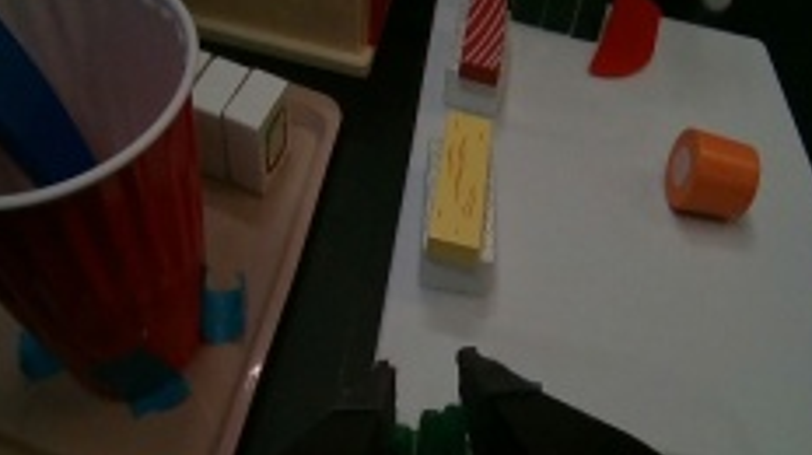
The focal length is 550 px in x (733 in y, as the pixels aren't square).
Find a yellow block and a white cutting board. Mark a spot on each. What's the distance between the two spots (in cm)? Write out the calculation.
Yellow block: pixel (456, 232), depth ~ 25.6 cm
White cutting board: pixel (740, 351), depth ~ 28.4 cm
Gap across the image ~ 15.6 cm
Depth gap = 28.4 - 25.6 = 2.8 cm
Distance = sqrt(gap across the image**2 + depth gap**2) = sqrt(15.6**2 + 2.8**2) = 15.8 cm
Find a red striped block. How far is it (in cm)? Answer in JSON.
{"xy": [488, 19], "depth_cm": 34.3}
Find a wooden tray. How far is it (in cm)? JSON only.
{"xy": [50, 446], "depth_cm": 22.3}
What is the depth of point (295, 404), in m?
0.245
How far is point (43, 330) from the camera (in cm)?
18.8
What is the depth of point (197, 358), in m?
0.248
